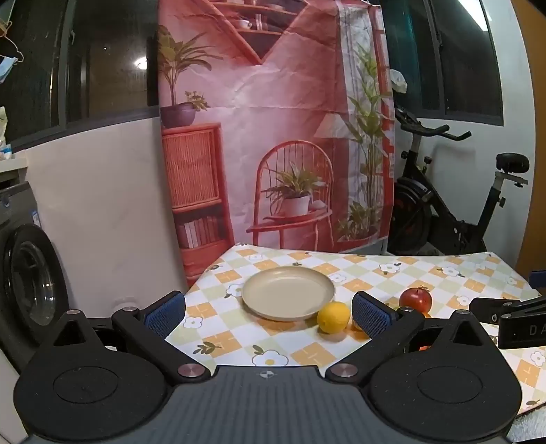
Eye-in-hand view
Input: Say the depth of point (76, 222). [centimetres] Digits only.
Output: 95.2
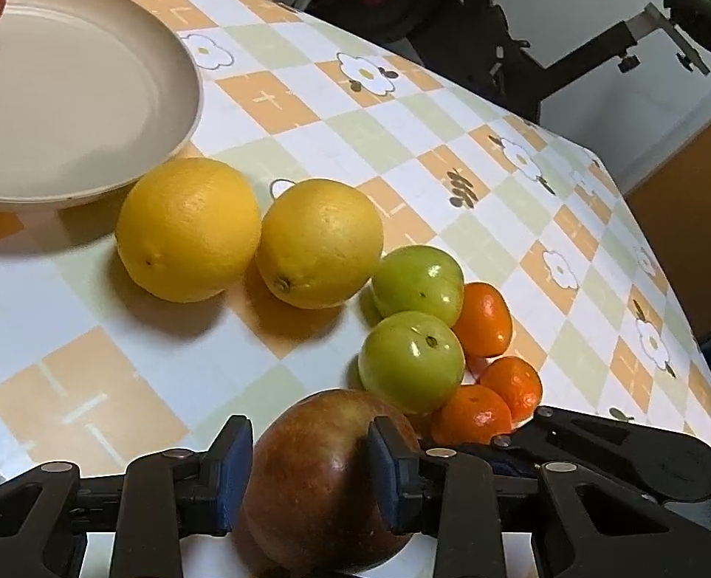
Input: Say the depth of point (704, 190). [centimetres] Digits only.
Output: 82.5
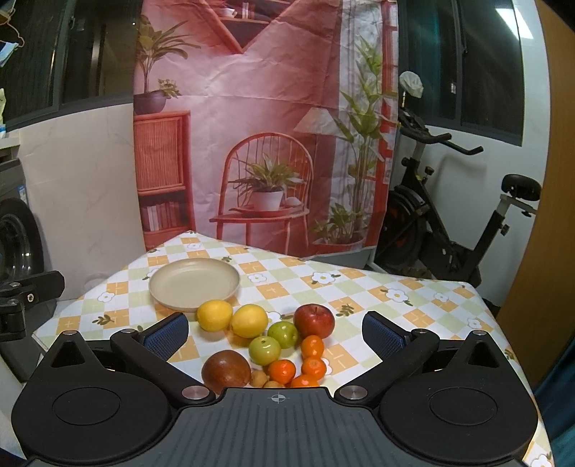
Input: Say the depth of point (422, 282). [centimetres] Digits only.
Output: 61.6
